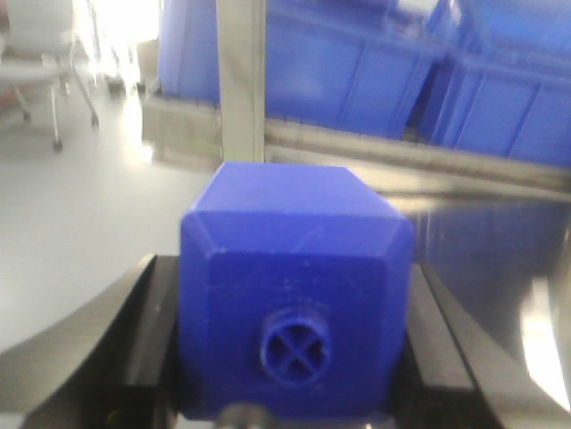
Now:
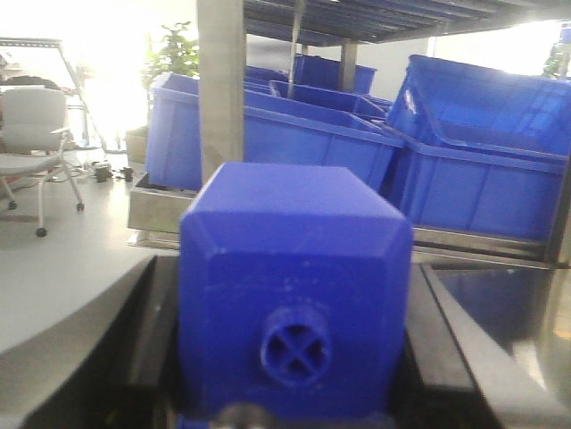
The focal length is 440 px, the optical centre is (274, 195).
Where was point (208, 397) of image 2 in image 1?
moved
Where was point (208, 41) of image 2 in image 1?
out of view
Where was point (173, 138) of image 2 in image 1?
[187, 45]
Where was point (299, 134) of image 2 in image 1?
[327, 43]
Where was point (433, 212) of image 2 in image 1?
[469, 136]
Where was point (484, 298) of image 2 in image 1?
[517, 230]
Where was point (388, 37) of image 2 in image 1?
out of view
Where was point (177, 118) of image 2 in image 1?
[190, 20]
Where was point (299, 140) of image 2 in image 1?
[327, 51]
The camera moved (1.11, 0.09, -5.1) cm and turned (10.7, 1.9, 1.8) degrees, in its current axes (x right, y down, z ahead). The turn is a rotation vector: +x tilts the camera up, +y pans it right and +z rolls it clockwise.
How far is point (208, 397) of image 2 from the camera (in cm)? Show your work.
Match in image 1: it moved, so can't triangulate
Estimated depth ≈ 8.4 cm
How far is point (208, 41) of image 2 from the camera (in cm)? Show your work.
Match in image 1: out of view, so can't triangulate
Estimated depth ≈ 58.4 cm
